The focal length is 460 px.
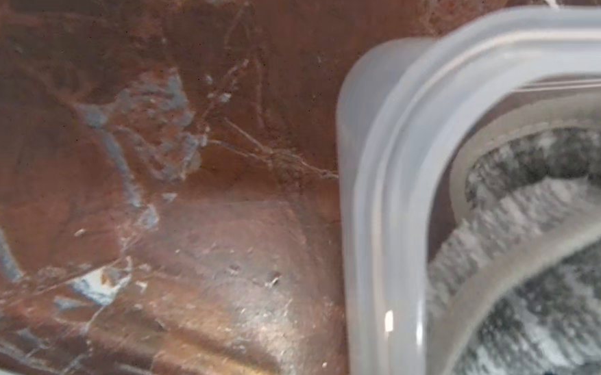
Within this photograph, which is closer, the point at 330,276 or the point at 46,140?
the point at 46,140

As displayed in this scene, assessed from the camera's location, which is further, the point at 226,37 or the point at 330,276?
the point at 330,276

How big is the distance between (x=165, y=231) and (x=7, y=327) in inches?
1.66

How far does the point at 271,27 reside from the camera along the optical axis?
124mm

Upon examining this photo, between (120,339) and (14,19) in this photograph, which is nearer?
(14,19)

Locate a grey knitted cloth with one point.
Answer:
(556, 300)

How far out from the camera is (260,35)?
0.124 metres

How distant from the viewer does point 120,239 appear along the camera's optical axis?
133 millimetres

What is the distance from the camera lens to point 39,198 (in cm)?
12.8

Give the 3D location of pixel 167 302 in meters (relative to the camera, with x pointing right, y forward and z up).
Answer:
(-0.034, 0.140, -0.030)

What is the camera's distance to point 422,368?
0.277 feet

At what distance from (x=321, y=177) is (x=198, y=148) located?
0.034 m

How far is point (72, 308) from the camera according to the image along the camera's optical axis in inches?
5.37

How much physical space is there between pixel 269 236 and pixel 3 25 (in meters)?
0.075

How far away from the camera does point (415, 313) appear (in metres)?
0.084

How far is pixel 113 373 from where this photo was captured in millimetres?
143

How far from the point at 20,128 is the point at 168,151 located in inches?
1.20

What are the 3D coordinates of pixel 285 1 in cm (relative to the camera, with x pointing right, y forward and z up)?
(-0.3, 12.3, 4.5)
